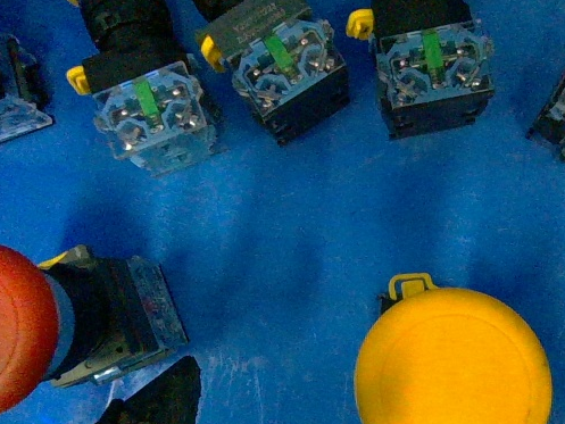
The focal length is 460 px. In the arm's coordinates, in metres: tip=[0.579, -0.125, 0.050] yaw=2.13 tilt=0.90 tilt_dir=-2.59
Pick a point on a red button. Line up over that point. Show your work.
Red button: at (16, 305)
Going straight down, the gripper lands at: (381, 368)
Error right in the image ≈ -0.077 m
Error up in the image ≈ 0.009 m
Image right, in the arm's axes = (cos(yaw), sin(yaw)) = (cos(2.13), sin(2.13)) = (-0.531, 0.848)
Image up, in the arm's axes = (-sin(yaw), cos(yaw)) = (-0.848, -0.531)
Move = error right × image right + error up × image up = -0.077 × (-0.531, 0.848) + 0.009 × (-0.848, -0.531) = (0.033, -0.070) m
Goal = tip + move = (0.579, -0.125) + (0.033, -0.070) = (0.612, -0.195) m
Distance to move = √(0.033² + (-0.070)²) = 0.077 m
Lined up before moving (within 0.02 m)? 0.077 ≥ 0.02, so no
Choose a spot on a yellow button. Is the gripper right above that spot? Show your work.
Yellow button: at (453, 379)
Going straight down, the gripper lands at: (381, 368)
Error right in the image ≈ 0.012 m
Error up in the image ≈ -0.004 m
Image right, in the arm's axes = (cos(yaw), sin(yaw)) = (cos(2.13), sin(2.13)) = (-0.531, 0.848)
Image up, in the arm's axes = (-sin(yaw), cos(yaw)) = (-0.848, -0.531)
Move = error right × image right + error up × image up = 0.012 × (-0.531, 0.848) + (-0.004) × (-0.848, -0.531) = (-0.003, 0.012) m
Goal = tip + move = (0.579, -0.125) + (-0.003, 0.012) = (0.576, -0.113) m
Distance to move = √((-0.003)² + 0.012²) = 0.012 m
Lined up (within 0.02 m)? 0.012 < 0.02, so yes
